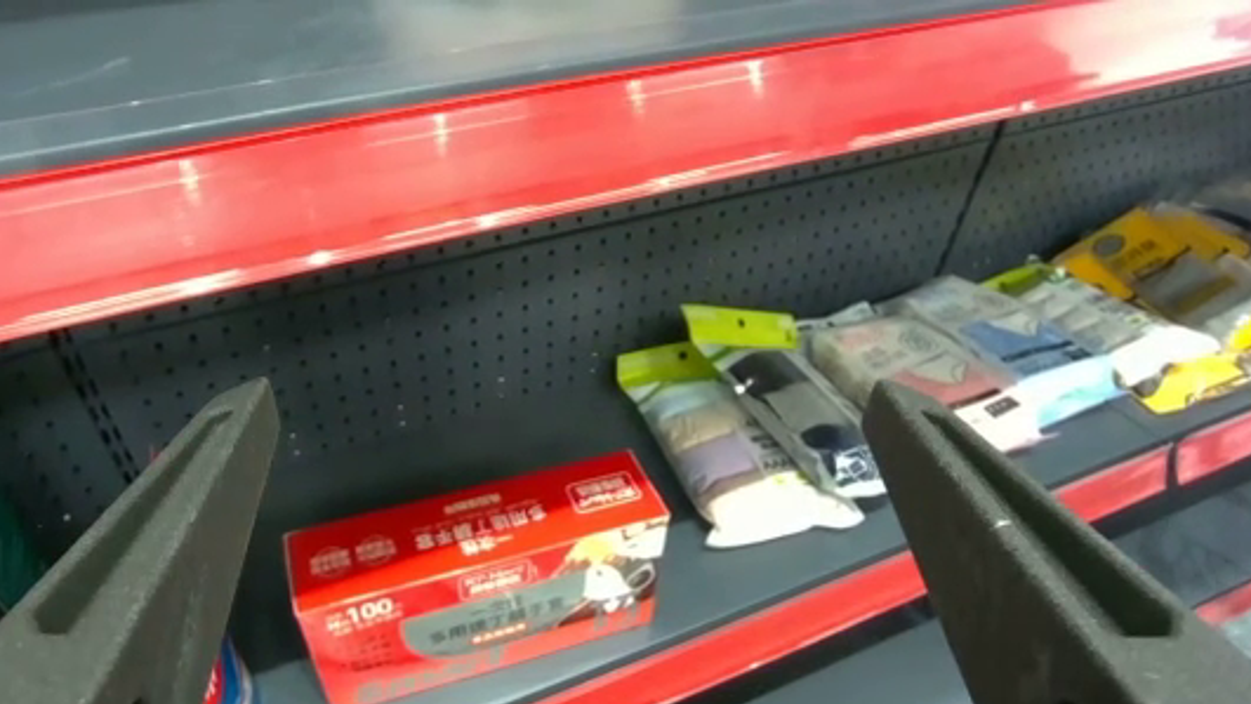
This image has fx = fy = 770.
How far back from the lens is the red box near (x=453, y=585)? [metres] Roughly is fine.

0.47 metres.

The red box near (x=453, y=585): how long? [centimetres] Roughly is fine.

23 centimetres.

